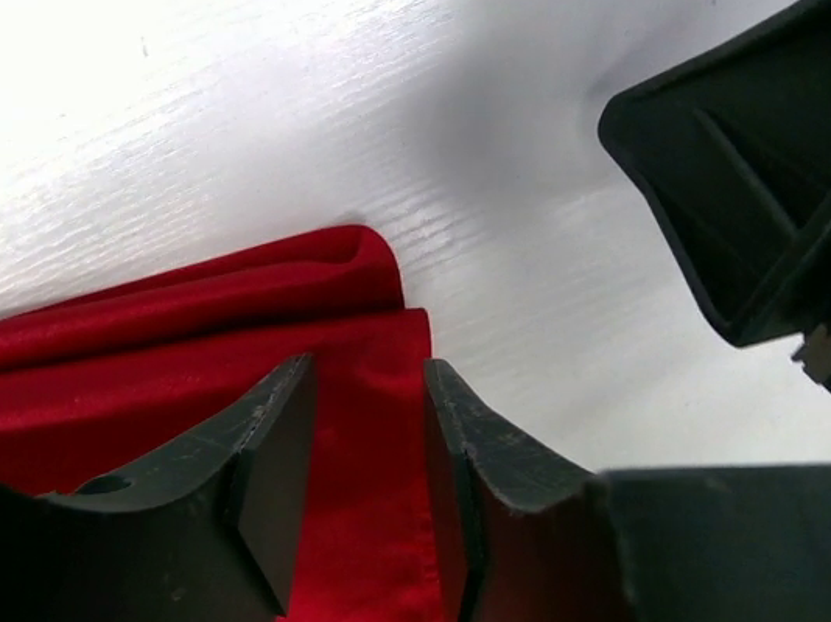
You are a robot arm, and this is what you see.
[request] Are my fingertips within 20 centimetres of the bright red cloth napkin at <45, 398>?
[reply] yes
